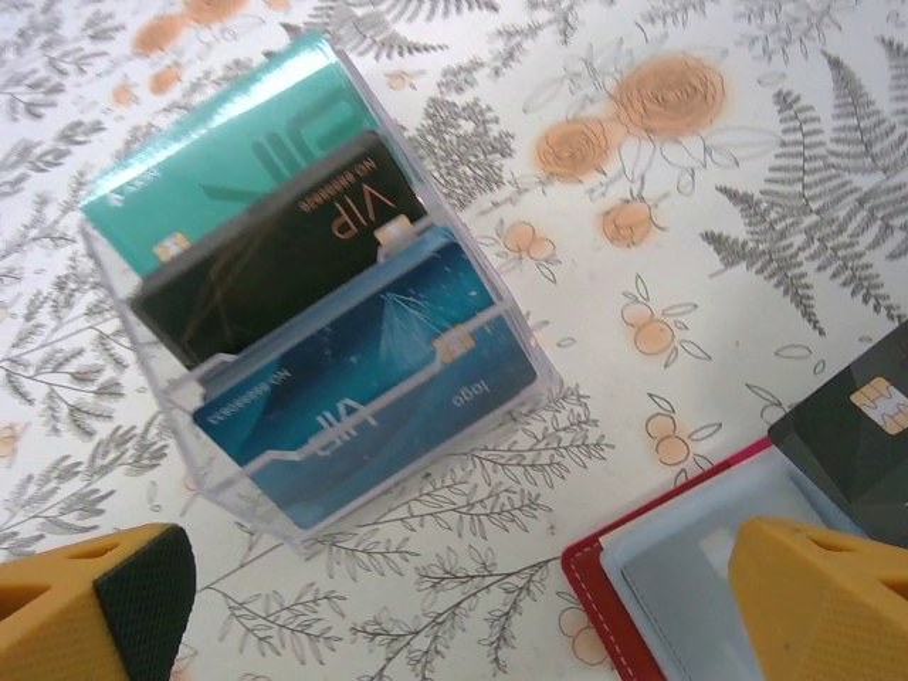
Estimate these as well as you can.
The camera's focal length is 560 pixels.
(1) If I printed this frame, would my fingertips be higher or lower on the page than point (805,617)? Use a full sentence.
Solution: The fingertips are higher in the frame.
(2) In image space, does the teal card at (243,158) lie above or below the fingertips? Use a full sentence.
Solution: In the image, the teal card at (243,158) is above the fingertips.
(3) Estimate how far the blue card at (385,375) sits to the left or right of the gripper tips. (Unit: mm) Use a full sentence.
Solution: The lateral offset of the blue card at (385,375) from the gripper fingertips is 21 mm to the left.
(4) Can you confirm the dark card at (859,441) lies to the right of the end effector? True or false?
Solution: true
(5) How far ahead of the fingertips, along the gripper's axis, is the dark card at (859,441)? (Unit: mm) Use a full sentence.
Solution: The axial distance from the jaws to the dark card at (859,441) is 33 mm.
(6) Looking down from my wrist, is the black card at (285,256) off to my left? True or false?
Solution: true
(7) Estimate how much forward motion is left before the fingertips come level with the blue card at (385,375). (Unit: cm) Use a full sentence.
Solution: The remaining forward travel before the fingers are even with the blue card at (385,375) is 7.6 cm.
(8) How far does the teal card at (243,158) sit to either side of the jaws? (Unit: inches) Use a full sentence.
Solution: Measured sideways from the fingers, the position of the teal card at (243,158) is 2.7 in to the left.
